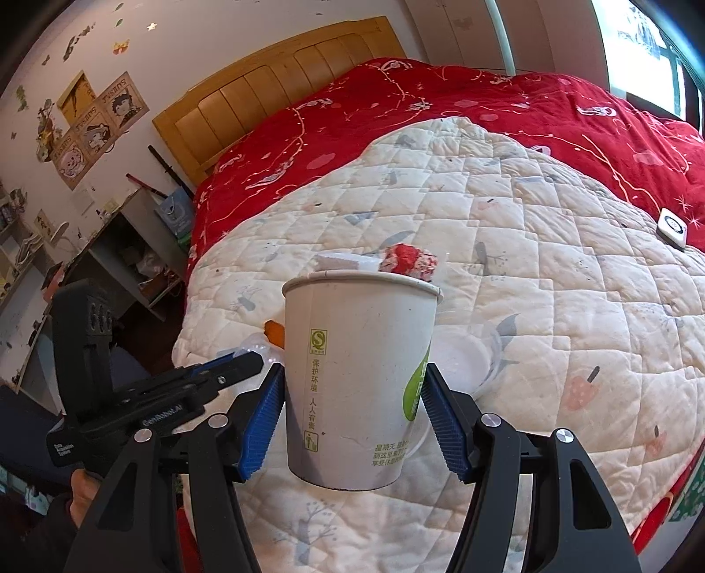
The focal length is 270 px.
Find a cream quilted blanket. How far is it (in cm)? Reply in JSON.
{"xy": [573, 377], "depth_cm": 14.2}
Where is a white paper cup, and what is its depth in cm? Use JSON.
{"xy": [358, 331], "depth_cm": 9.1}
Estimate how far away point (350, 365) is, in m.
0.09
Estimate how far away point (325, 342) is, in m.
0.09
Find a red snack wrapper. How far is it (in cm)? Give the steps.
Position in the image: (402, 259)
Endpoints: (384, 255), (436, 267)
Size in the image = sqrt((436 - 384)^2 + (267 - 255)^2) = 53 px
Physical size: about 4.7 cm
Distance from the camera = focal length * physical size / size in the image = 270 * 4.7 / 53 = 23.9 cm
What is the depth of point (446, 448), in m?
0.08
